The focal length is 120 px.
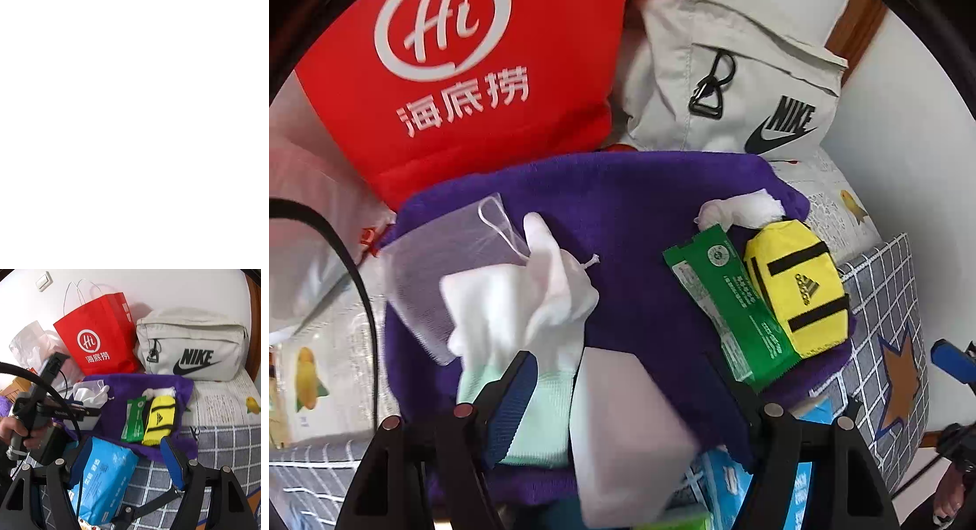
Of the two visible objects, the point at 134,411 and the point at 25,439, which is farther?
the point at 134,411

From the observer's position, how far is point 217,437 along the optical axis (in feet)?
0.622

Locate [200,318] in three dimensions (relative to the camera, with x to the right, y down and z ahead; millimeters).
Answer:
(189, -220, 240)

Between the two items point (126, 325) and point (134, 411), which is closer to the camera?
point (134, 411)

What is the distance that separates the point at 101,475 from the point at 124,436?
0.353 feet

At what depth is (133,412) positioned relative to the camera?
293 millimetres

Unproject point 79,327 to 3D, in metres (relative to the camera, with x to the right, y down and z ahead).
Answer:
(-0.151, -0.221, 0.304)

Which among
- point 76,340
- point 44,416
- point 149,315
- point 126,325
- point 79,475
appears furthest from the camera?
point 76,340

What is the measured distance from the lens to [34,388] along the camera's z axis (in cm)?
14.4

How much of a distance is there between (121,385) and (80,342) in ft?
0.650

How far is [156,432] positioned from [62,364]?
7.84 inches

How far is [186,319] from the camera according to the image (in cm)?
24.8

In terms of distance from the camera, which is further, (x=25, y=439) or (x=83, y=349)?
(x=83, y=349)

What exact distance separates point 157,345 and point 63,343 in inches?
17.00

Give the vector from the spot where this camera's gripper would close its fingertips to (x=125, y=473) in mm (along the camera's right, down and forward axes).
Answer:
(-4, 83, 56)

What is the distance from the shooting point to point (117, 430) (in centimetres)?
28.1

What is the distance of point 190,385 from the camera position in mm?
283

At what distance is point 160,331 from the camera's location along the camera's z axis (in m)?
0.276

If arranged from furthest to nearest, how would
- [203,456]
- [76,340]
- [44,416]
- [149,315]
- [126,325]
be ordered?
1. [76,340]
2. [126,325]
3. [149,315]
4. [203,456]
5. [44,416]

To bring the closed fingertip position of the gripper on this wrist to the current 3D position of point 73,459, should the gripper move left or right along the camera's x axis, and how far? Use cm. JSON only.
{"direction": "left", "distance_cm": 3.7}

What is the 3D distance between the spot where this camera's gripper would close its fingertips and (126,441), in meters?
0.130

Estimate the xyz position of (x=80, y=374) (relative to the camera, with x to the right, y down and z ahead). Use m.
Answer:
(-0.213, -0.110, 0.488)

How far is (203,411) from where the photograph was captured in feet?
0.830

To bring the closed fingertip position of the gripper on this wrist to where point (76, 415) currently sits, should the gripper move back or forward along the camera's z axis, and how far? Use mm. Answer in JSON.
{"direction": "forward", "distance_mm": 59}

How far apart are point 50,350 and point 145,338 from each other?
0.355 metres

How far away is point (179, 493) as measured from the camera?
6.18 inches

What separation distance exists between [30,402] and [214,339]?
0.405 meters
